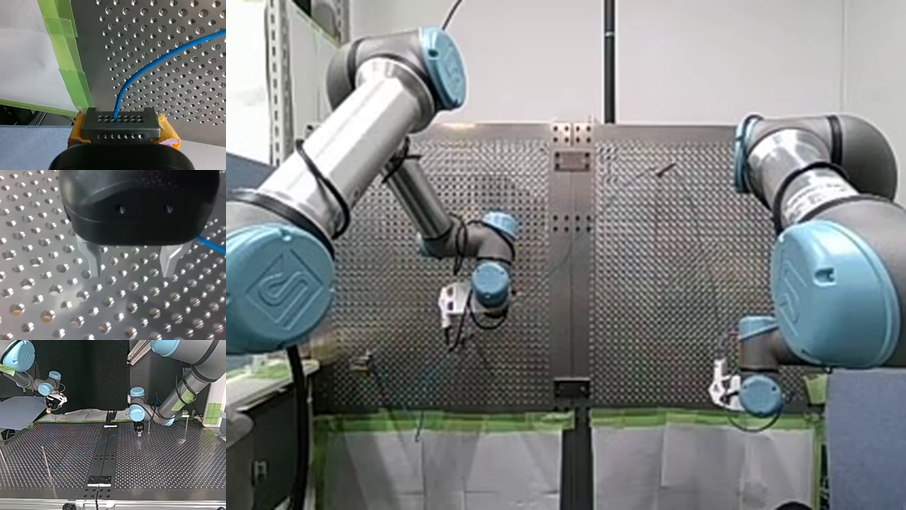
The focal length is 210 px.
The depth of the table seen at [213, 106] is 312 millimeters.
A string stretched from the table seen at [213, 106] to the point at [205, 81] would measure 54 millimeters.
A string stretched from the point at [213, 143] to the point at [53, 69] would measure 312 millimeters.
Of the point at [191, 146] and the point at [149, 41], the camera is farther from the point at [191, 146].
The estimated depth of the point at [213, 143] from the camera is 384 millimeters.
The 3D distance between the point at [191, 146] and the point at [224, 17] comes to 284 millimeters.
